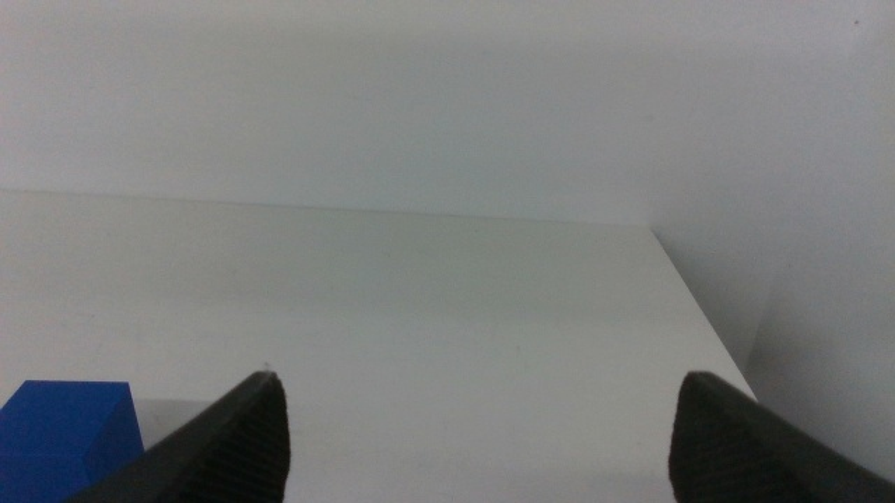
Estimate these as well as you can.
**Question:** how much left or right till im lined up with the blue cube
(in cm) No need to be exact. Leave out the unit. Count right as positive.
**Answer:** -17

**Question:** if the hand moves 32 cm straight ahead, does it still fall short of the blue cube
True or false?
**Answer:** false

